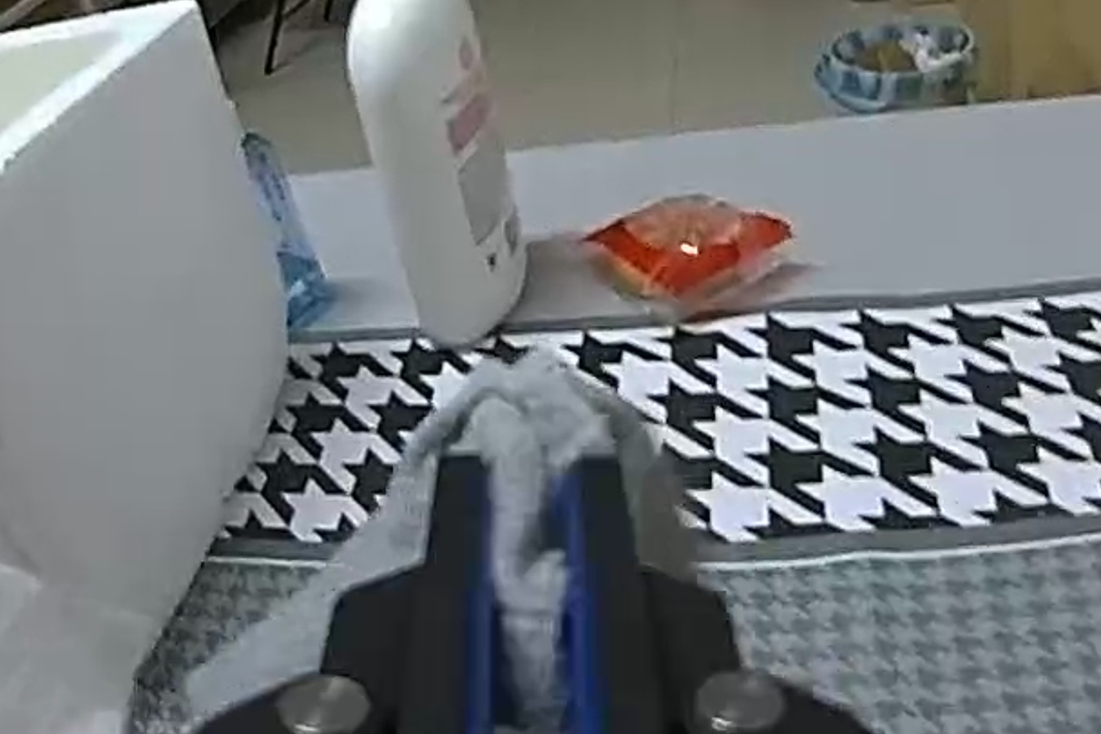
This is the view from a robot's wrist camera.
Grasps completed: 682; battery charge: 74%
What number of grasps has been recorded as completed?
682 grasps
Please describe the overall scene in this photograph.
A black gripper with blue inner surfaces holds a soft grey-white material above a table partly covered by a black, white and grey patterned cloth. A white bottle, a shiny orange-red packet, a blue item and a large white container are arranged on the table. Beyond the table, a tiled floor and a blue-and-white basket are visible.
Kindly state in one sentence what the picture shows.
The picture shows a gripper grasping a piece of soft pale material over a table set with a patterned cloth and several household items.
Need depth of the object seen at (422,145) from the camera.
406 mm
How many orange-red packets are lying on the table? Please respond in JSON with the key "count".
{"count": 1}
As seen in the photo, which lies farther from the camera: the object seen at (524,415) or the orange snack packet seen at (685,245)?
the orange snack packet
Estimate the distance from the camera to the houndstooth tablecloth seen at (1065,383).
351 mm
